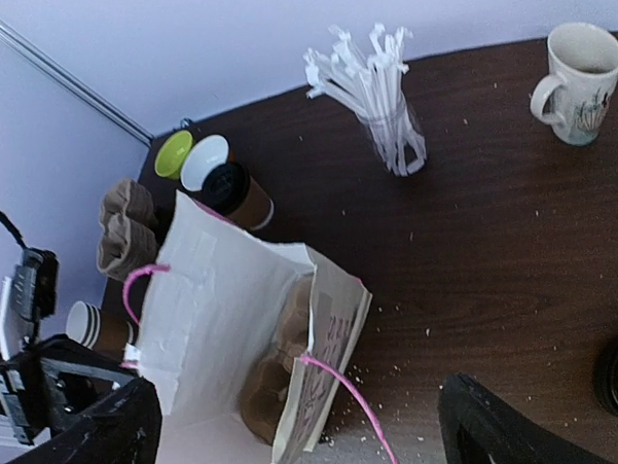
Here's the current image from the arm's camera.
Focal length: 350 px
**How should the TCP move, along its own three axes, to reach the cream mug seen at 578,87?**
300 mm to the right, 104 mm up and 236 mm forward

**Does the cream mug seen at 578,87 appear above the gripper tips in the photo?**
yes

